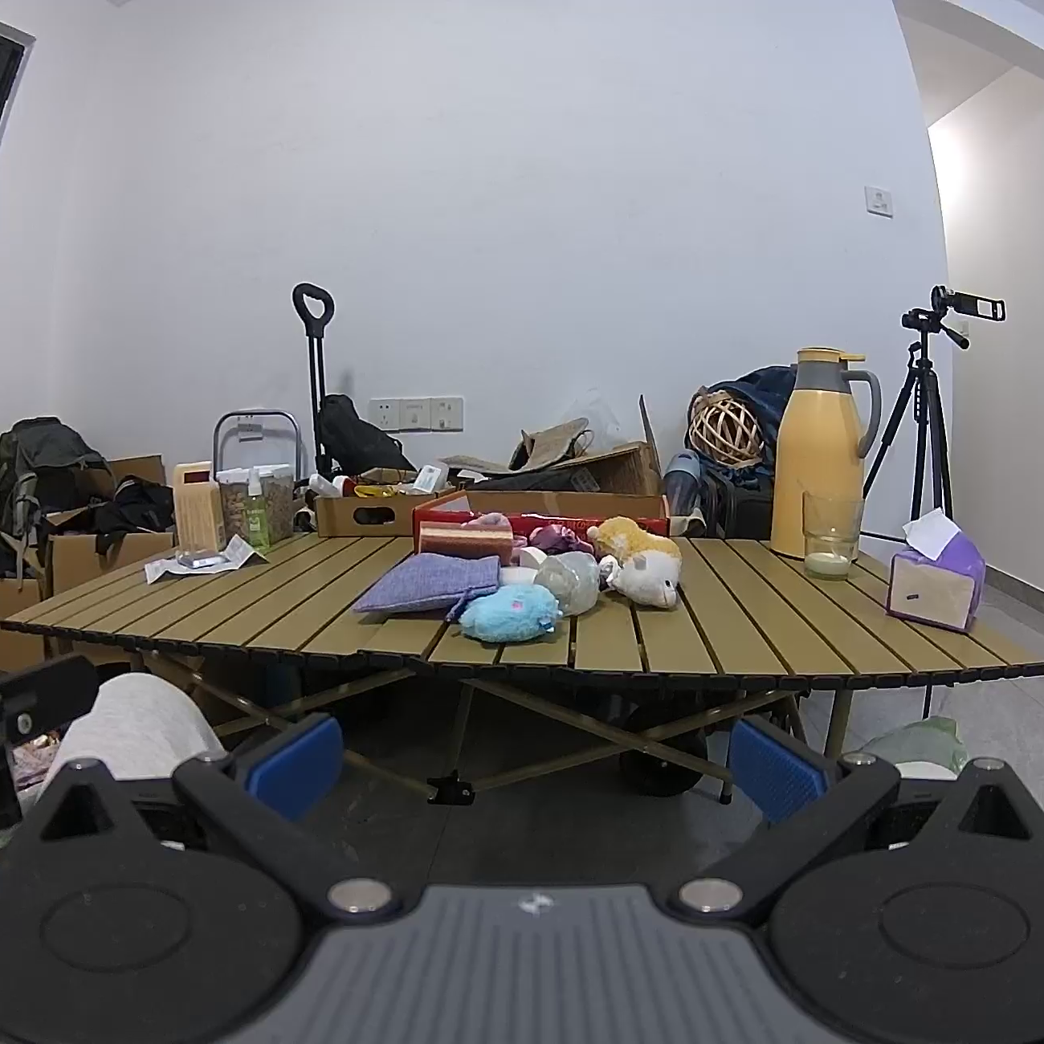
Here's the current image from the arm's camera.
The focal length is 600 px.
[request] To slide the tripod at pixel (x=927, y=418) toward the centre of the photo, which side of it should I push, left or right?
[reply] Right.
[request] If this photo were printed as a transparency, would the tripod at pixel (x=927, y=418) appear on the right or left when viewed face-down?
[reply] Left.
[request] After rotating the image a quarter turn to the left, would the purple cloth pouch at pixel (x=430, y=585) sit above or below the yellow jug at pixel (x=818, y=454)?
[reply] Below.
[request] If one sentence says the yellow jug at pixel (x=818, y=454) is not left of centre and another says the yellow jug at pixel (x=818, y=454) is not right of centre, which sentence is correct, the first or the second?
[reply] The first.
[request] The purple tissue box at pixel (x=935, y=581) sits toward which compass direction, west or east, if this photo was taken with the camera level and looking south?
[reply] West.
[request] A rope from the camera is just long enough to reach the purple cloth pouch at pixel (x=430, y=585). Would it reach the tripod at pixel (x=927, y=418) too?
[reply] No.
